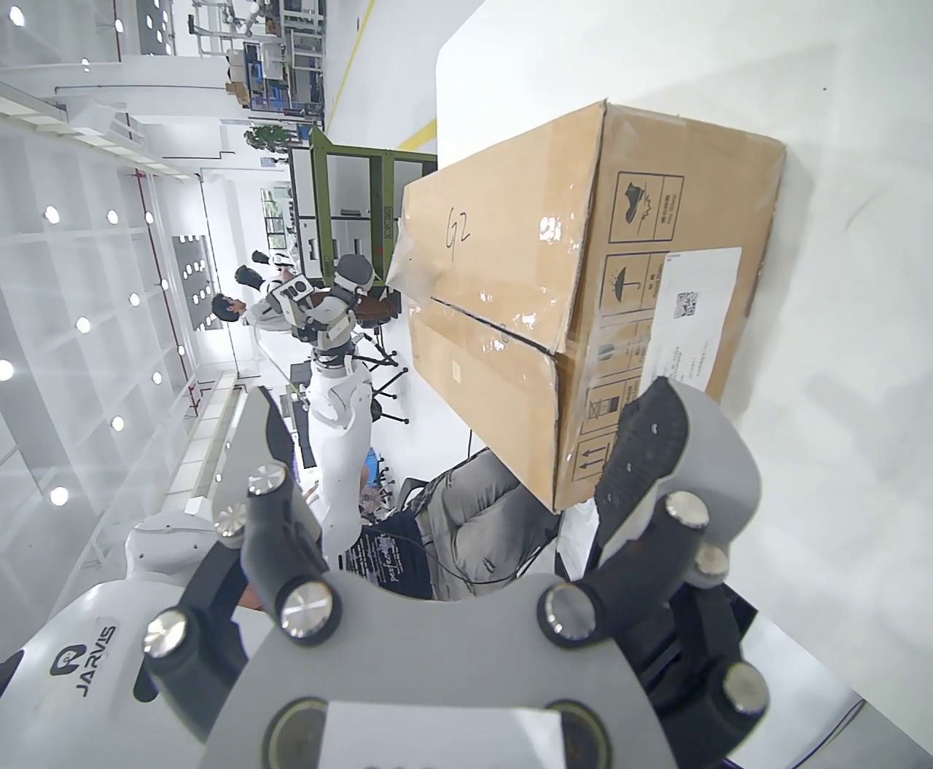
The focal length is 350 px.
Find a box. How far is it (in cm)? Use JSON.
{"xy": [587, 257], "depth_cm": 17.6}
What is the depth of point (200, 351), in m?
6.17
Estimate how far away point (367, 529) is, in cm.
110.0
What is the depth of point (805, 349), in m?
0.21
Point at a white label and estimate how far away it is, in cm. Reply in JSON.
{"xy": [403, 735], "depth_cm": 4.2}
